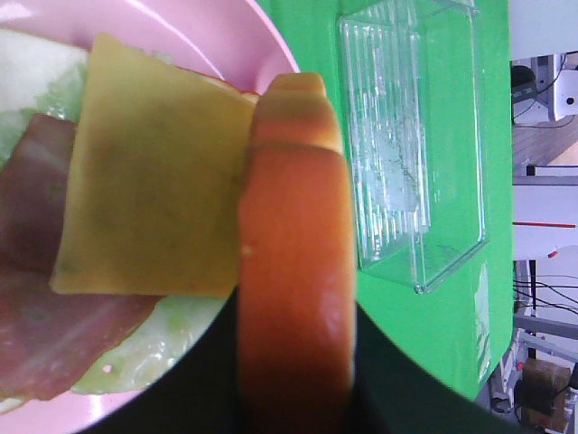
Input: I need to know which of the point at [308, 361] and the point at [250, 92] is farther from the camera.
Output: The point at [250, 92] sits farther back.
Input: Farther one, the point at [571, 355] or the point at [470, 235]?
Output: The point at [571, 355] sits farther back.
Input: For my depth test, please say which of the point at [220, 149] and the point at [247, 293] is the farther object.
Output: The farther one is the point at [220, 149].
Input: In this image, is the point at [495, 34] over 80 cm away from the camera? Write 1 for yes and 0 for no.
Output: 0
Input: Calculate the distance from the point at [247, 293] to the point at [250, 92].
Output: Approximately 15.0 cm.
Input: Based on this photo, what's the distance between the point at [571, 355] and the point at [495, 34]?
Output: Close to 368.6 cm.
